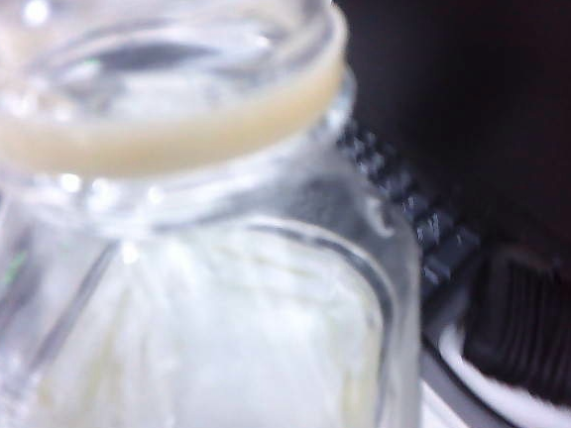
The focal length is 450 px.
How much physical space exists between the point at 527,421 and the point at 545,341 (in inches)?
1.69

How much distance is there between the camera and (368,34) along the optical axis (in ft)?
0.762

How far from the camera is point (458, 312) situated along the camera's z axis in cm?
26.2

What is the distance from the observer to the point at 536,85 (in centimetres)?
17.9

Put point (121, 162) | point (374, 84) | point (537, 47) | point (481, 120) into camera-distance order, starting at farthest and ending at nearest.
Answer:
point (121, 162) > point (374, 84) > point (481, 120) > point (537, 47)

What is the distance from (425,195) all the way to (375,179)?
35 millimetres

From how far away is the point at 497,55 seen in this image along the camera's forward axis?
186mm

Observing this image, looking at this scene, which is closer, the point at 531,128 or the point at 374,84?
the point at 531,128

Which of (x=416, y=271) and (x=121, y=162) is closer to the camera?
(x=416, y=271)

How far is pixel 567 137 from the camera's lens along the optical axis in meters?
0.179

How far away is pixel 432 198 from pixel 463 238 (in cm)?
3.5

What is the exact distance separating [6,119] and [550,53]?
412mm

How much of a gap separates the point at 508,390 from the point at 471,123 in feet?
0.482

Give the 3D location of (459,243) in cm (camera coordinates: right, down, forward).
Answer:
(10.8, 1.8, 28.2)

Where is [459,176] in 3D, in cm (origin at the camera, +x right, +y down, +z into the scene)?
(8.7, -1.9, 22.8)

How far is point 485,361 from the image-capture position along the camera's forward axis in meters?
0.240

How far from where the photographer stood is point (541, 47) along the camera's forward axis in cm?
17.1

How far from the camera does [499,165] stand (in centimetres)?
20.8

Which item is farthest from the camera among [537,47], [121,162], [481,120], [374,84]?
[121,162]

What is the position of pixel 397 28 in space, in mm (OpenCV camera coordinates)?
(54, -90, 217)

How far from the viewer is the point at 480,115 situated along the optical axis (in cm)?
20.4

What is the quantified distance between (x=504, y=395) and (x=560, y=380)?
0.029 metres

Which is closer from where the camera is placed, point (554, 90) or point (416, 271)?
point (554, 90)
